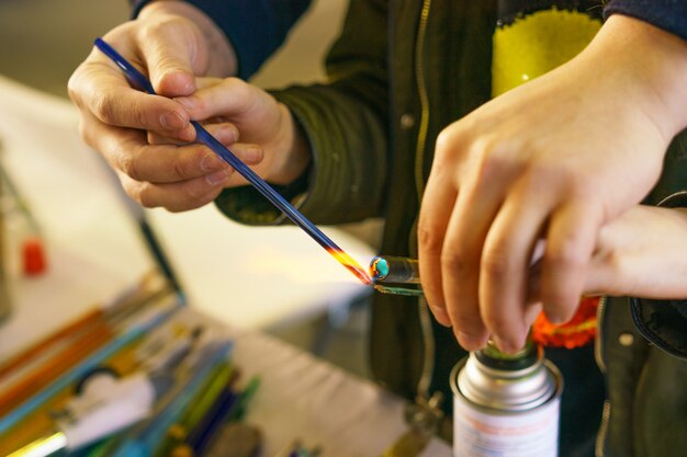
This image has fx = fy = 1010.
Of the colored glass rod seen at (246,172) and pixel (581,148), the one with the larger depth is the colored glass rod seen at (246,172).
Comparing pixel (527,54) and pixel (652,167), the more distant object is pixel (527,54).
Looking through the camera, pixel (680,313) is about 60.3 cm away.
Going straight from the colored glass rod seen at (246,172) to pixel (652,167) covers 24.8 cm.
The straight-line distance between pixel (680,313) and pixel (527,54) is 18.4 cm.
